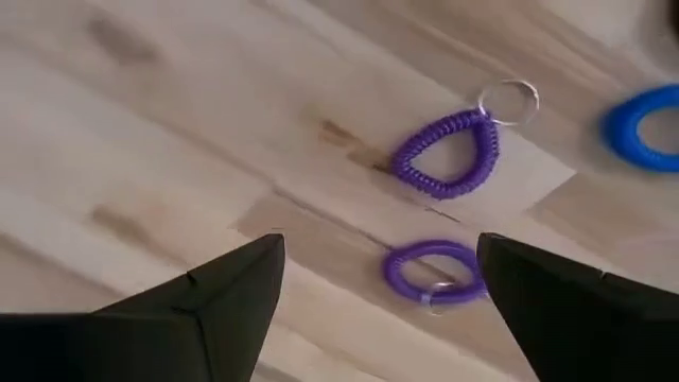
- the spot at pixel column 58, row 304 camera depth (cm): 22
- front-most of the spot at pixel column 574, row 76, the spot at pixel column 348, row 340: spot at pixel column 574, row 76
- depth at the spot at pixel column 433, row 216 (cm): 17
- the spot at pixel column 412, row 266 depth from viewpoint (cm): 18
